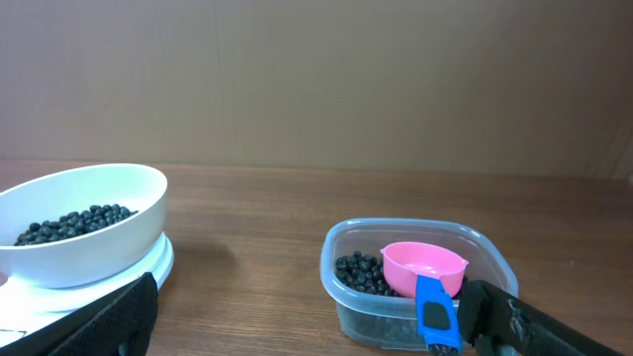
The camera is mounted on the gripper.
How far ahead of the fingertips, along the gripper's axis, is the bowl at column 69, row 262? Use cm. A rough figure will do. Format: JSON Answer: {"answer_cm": 14}
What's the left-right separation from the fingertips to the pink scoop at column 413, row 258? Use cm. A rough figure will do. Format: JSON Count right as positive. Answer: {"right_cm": 10}
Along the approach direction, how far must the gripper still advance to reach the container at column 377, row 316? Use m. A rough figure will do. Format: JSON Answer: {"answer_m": 0.11}
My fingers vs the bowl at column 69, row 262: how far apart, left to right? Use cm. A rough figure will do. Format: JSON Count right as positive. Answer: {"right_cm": -20}
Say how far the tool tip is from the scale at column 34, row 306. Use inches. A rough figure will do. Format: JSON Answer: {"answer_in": 13}
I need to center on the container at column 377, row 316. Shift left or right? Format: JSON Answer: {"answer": "right"}
